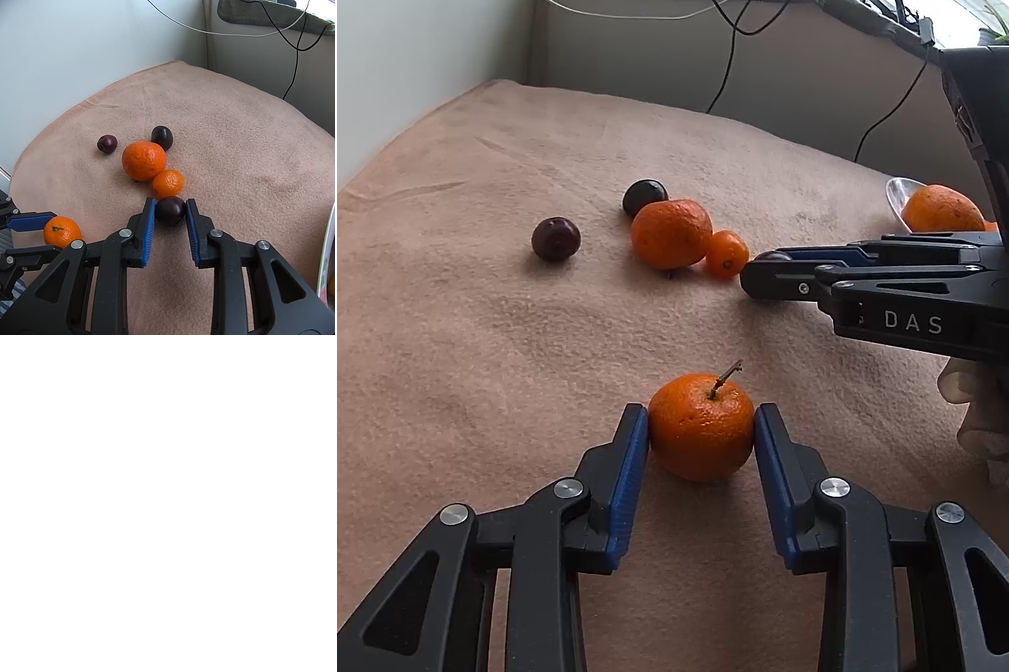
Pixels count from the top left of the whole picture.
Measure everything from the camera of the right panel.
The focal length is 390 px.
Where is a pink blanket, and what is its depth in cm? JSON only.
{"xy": [393, 350], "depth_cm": 12.2}
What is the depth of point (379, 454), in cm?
9.6
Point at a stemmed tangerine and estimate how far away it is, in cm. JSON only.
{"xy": [701, 435], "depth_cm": 11.0}
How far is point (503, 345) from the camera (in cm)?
14.2
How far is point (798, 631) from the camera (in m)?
0.097
